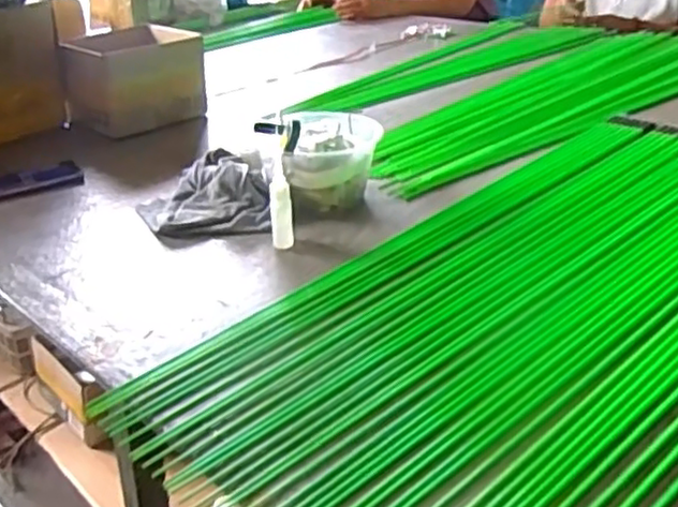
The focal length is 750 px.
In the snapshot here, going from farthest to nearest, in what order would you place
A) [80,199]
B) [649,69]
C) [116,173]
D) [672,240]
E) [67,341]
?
[649,69] → [116,173] → [80,199] → [672,240] → [67,341]

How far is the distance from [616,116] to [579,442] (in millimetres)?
773

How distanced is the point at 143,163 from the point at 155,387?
62.2 cm

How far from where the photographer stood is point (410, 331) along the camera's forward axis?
708 millimetres

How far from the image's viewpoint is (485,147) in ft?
3.698

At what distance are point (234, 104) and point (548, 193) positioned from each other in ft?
2.282

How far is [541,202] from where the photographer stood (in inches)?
36.91

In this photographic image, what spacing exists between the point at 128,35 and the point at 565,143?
0.811 meters

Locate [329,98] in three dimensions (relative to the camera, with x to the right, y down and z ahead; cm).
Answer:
(-2.1, -31.1, 147.9)

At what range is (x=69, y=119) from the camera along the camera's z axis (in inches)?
53.02

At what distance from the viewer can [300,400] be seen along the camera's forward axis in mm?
622

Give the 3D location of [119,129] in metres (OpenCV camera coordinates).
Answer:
(-0.377, -0.214, 1.236)

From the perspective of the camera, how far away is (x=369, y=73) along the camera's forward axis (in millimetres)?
1612

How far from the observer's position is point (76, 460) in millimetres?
1637

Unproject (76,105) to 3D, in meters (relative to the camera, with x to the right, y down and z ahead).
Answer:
(-0.484, -0.273, 1.315)

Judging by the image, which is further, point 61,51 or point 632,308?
point 61,51

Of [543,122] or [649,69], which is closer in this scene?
[543,122]

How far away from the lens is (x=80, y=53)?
1.210 meters

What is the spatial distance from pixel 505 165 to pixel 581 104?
1.070 ft

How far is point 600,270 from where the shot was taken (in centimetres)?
80.0

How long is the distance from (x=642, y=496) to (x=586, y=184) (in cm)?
52.7

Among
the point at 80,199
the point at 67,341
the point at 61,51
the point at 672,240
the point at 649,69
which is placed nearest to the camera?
the point at 67,341

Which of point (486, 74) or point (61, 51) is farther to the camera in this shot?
point (486, 74)
